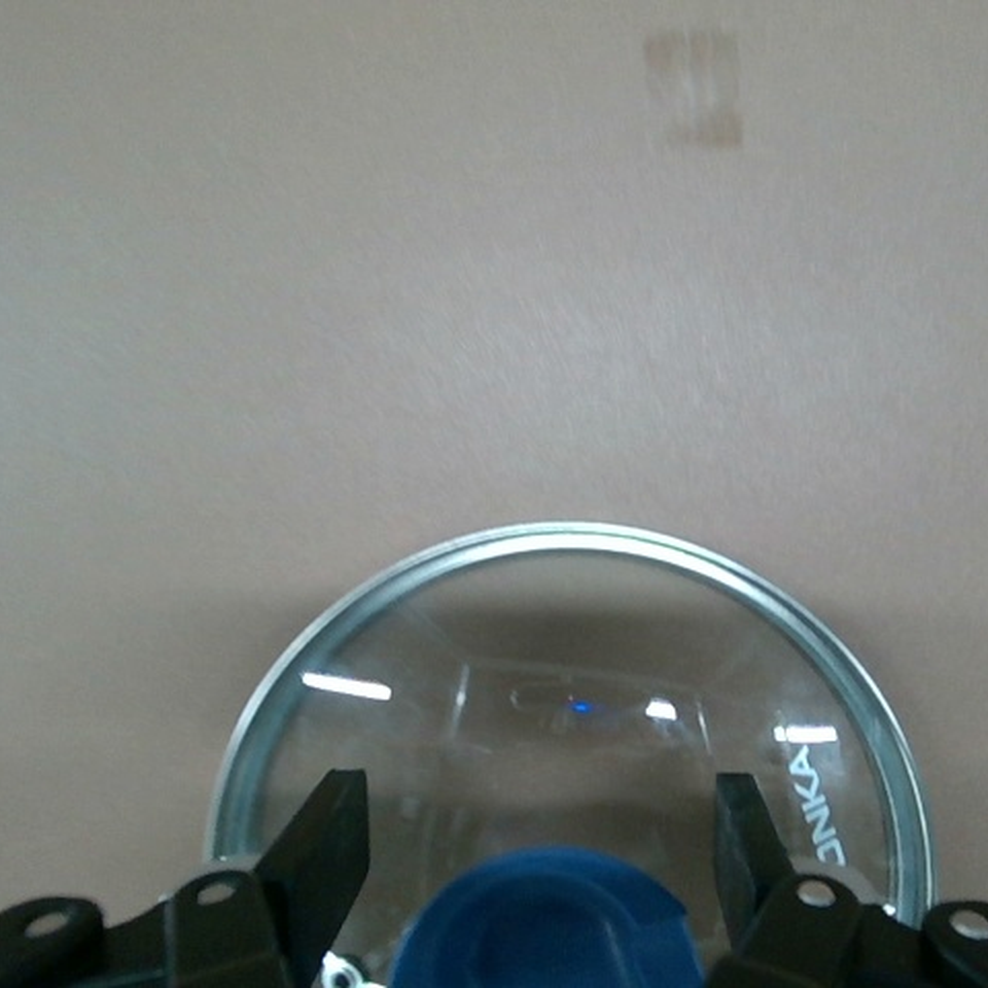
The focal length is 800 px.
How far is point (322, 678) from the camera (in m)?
0.19
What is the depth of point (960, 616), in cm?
19.1
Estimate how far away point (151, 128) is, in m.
0.19
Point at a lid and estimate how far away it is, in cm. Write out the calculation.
Position in the image: (536, 684)
Edges: (227, 756), (898, 730)
Apparent size = √((898 − 227)² + (756 − 730)²) = 672 px
True size ≈ 15.9 cm
Distance = focal length × true size ÷ apparent size = 800 × 15.9 ÷ 672 = 18.9 cm
